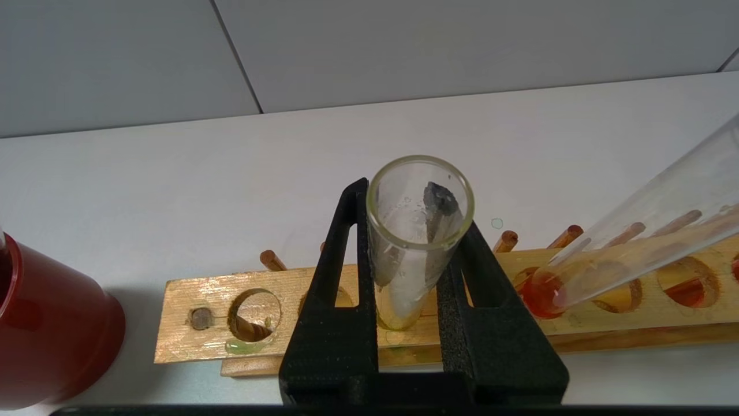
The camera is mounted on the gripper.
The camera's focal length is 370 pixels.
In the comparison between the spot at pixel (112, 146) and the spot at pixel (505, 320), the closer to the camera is the spot at pixel (505, 320).
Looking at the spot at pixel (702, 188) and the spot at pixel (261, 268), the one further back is the spot at pixel (261, 268).
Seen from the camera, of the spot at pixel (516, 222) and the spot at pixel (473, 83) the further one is the spot at pixel (473, 83).
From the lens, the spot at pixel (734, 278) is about 14.7 cm away.
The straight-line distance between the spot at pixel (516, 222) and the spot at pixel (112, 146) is 35.1 cm.
